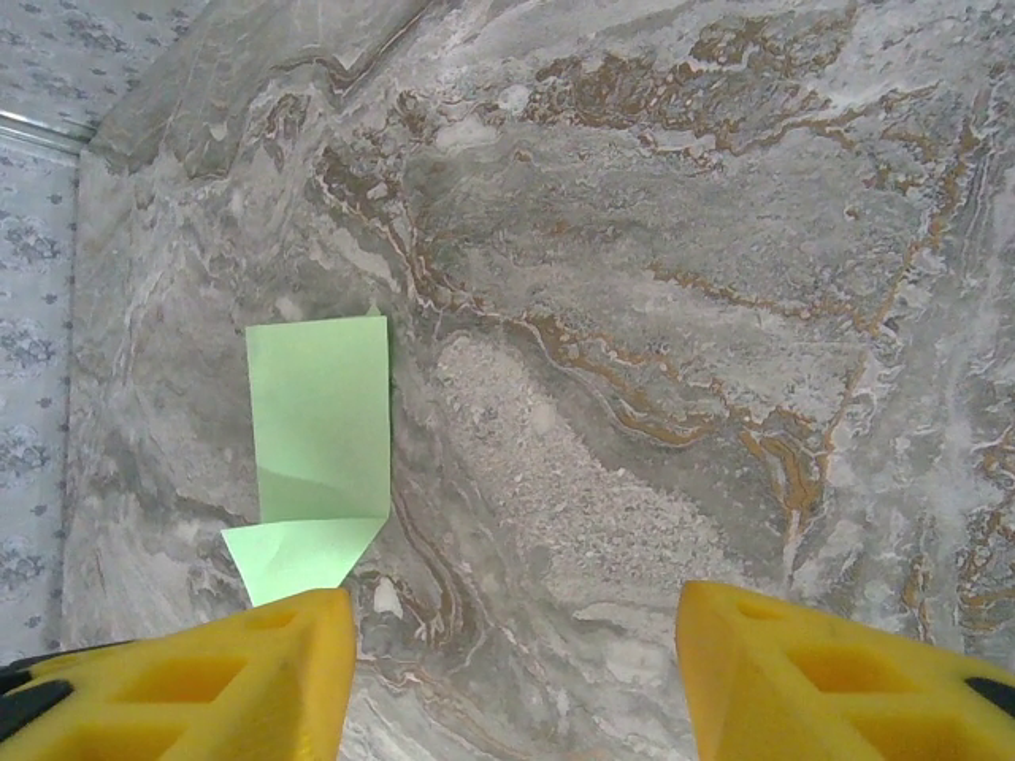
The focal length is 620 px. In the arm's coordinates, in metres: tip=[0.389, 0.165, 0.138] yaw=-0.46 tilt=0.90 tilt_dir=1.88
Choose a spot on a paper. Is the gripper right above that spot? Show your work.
Paper: pixel (322, 436)
Where the gripper would land: (781, 542)
Gap right in the image: about -0.227 m
Gap up in the image: about 0.044 m
Image right, in the arm's axes = (cos(yaw), sin(yaw)) = (cos(-0.46), sin(-0.46)) = (0.896, -0.444)
Image up, in the arm's axes = (-sin(yaw), cos(yaw)) = (0.444, 0.896)
Move = gap right * image right + gap up * image up = -0.227 * (0.896, -0.444) + 0.044 * (0.444, 0.896) = (-0.184, 0.140) m
New position = tip + move = (0.389, 0.165) + (-0.184, 0.140) = (0.205, 0.305) m
Length of the move = sqrt((-0.184)^2 + 0.140^2) = 0.231 m
Lined up (within 0.02 m)? 0.231 >= 0.02, so no
